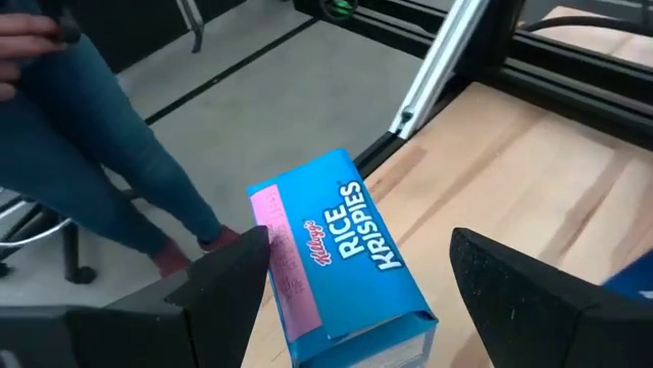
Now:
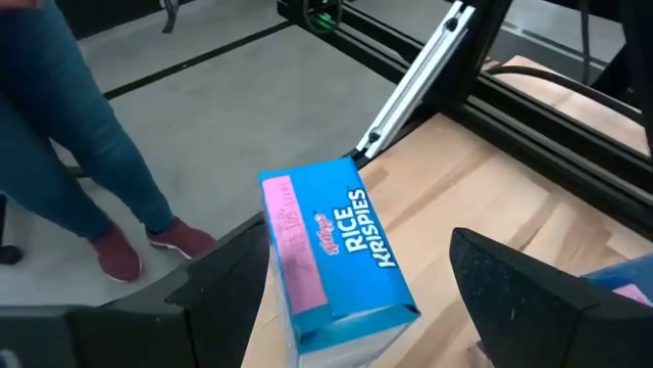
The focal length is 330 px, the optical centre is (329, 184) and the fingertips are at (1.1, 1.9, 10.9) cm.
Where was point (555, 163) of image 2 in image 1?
[618, 115]
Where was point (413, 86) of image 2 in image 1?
[442, 57]
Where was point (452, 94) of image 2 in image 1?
[487, 59]
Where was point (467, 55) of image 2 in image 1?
[499, 15]
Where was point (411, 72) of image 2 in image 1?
[438, 42]
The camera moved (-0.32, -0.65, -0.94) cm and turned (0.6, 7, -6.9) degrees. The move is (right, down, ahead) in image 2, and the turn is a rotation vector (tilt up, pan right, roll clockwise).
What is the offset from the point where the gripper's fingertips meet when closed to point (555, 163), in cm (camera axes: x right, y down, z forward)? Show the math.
Same point in image 1: (618, 115)
Lens distortion: small
With the camera's turn undone = (618, 115) rotated by (-0.6, -7, 6.9) degrees = (558, 154)
Shift in y = 154 − 163 = -9 px, too small to triangulate
Depth ≈ 29.3 cm
Right of the camera ≈ 20.3 cm
Down from the camera ≈ -1.9 cm
Offset = (right, down, depth) − fingertips = (20.3, -1.9, 29.3) − (1.1, 1.9, 10.9) = (19.2, -3.8, 18.4) cm
Between the fingers? no
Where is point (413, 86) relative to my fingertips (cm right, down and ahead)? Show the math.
Same point in image 1: (442, 57)
Lens distortion: small, but the parallax is too slight for a reliable depth
Depth ≈ 29.1 cm
Right of the camera = (x − centre x) × depth / focal length = (413 − 329) × 29.1 / 330 = 7.4 cm
Down from the camera = (y − centre y) × depth / focal length = (86 − 184) × 29.1 / 330 = -8.6 cm
Offset = (right, down, depth) − fingertips = (7.4, -8.6, 29.1) − (1.1, 1.9, 10.9) = (6.3, -10.5, 18.2) cm
Between the fingers? no
